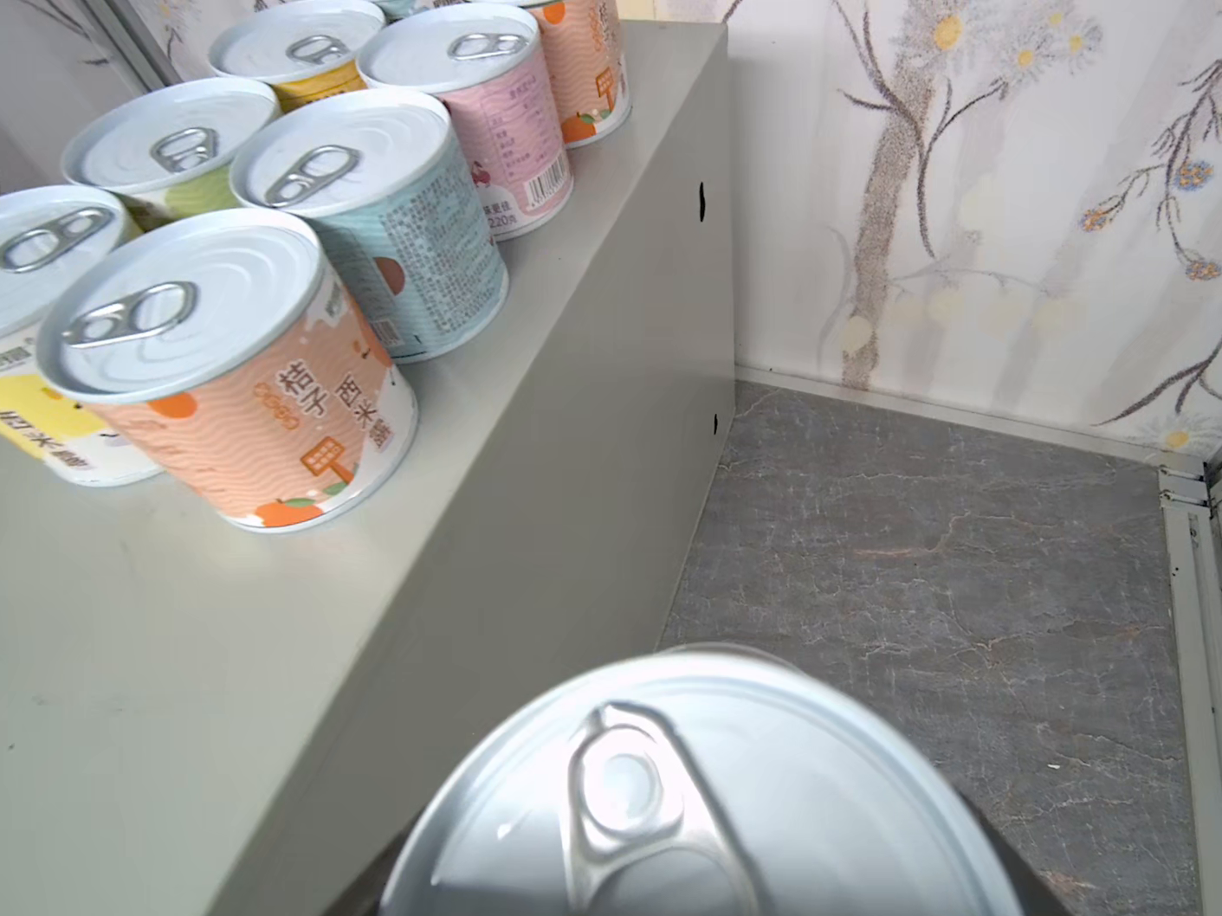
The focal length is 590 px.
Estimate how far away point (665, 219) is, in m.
0.338
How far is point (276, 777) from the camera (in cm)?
15.3
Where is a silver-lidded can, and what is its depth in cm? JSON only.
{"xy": [693, 854], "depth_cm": 7.2}
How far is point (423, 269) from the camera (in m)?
0.207
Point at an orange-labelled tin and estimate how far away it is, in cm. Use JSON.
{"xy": [208, 338], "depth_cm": 15.8}
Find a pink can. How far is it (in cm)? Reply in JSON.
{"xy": [462, 54], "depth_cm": 24.0}
